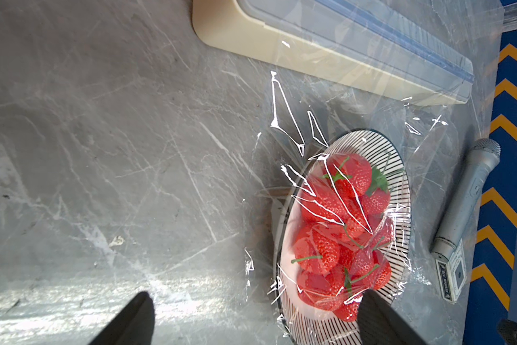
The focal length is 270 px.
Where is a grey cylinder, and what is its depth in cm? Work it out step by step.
Position in the image: (483, 158)
Edges: (434, 257), (491, 139)
Apparent size = √((491 - 434)² + (257 - 139)²) = 131 px
Real size ≈ 22.9 cm
Depth = focal length × real size / apparent size = 270 × 22.9 / 131 = 47.2 cm
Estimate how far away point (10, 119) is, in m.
0.139
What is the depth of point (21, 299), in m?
0.145
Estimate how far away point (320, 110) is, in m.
0.273
